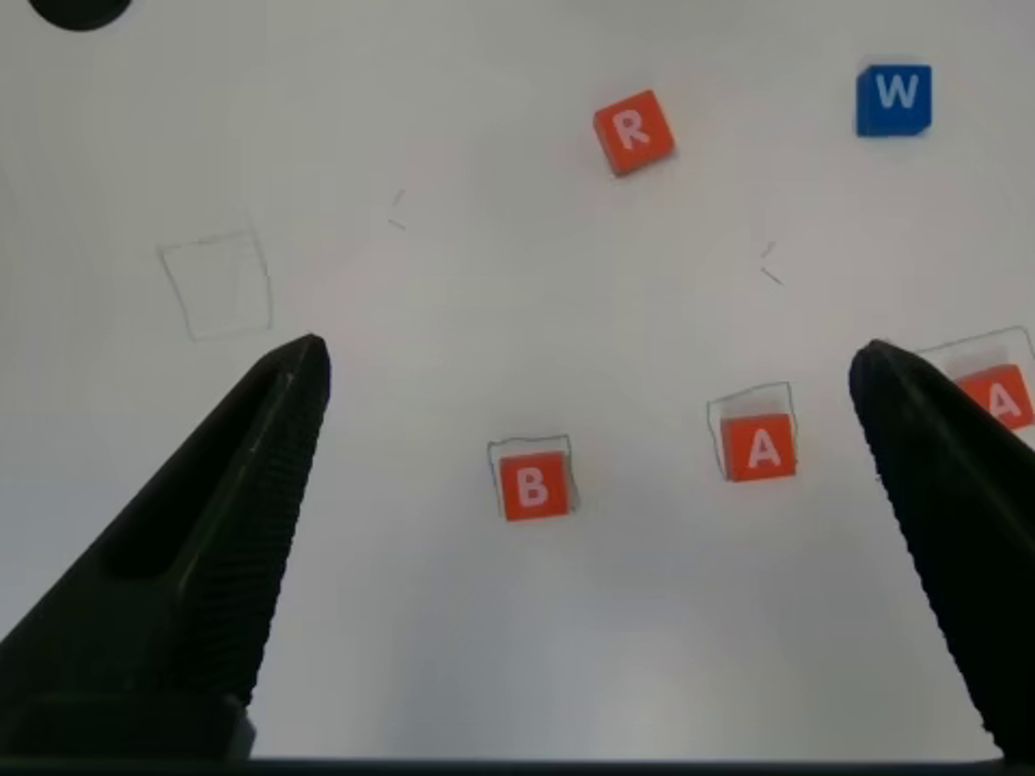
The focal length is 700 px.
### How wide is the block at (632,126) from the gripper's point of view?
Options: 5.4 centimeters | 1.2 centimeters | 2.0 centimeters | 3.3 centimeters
3.3 centimeters

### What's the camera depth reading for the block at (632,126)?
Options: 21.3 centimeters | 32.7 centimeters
32.7 centimeters

